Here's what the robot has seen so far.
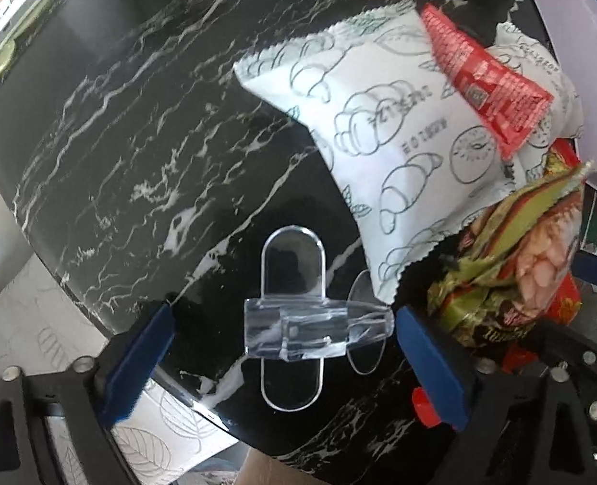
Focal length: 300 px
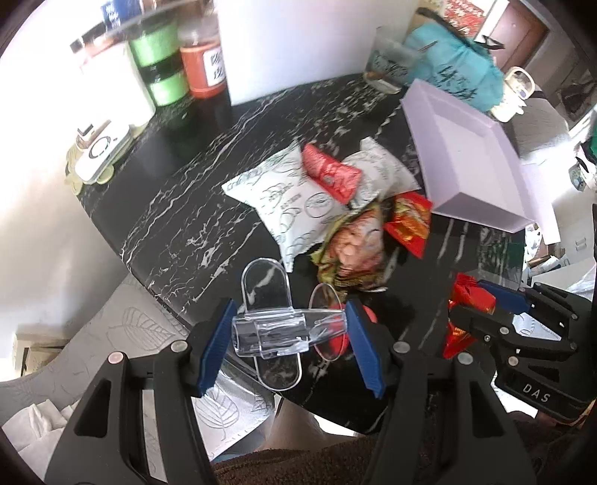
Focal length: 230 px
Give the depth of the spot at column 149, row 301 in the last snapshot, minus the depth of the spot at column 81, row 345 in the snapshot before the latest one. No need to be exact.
0.08 m
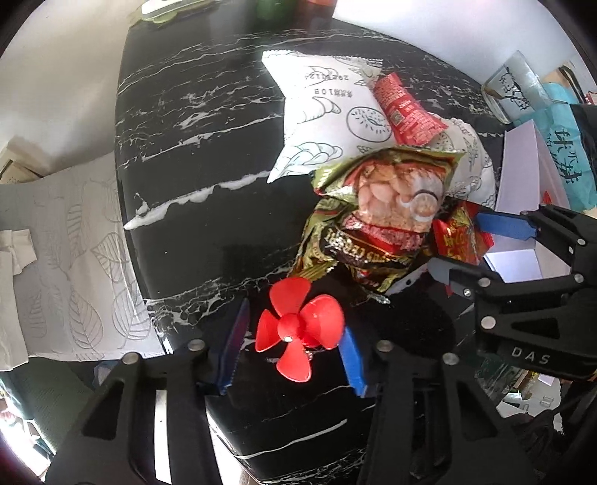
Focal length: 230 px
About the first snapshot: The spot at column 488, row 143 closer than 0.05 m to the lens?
No
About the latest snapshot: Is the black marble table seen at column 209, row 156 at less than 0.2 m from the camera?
Yes
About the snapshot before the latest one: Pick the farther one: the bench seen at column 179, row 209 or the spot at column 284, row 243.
The bench seen at column 179, row 209
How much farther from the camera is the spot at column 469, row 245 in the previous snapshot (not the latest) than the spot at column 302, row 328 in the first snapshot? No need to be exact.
0.14 m
